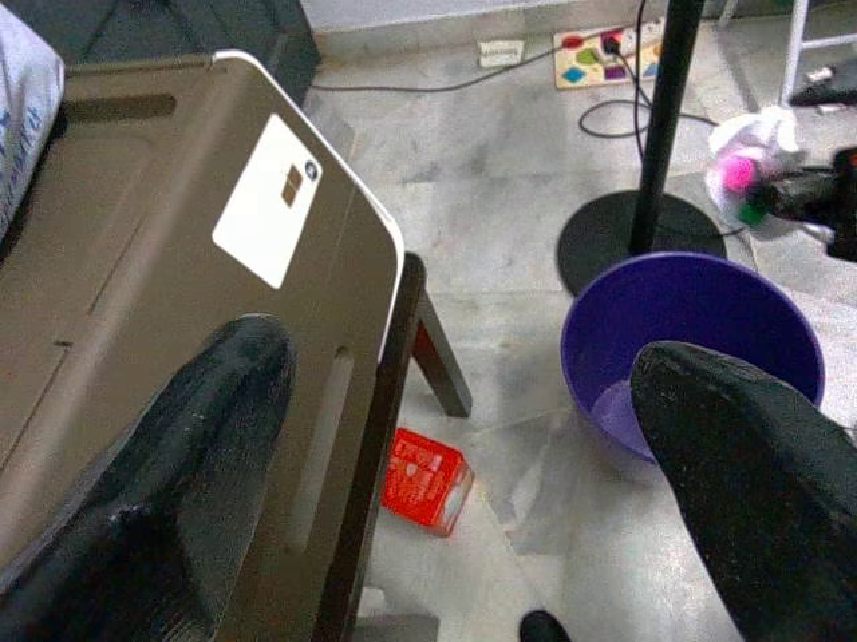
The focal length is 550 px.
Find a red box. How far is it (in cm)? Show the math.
Pixel: (426, 479)
Opposite edges: (408, 521), (440, 443)
Span in pixels = √((440 - 408)² + (521 - 443)²) = 84 px
Actual span ≈ 11.3 cm
Depth = focal length · actual span / span in pixels = 550 · 11.3 / 84 = 74.0 cm
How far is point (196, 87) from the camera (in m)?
0.312
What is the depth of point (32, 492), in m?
0.212
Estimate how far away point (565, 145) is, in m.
1.126
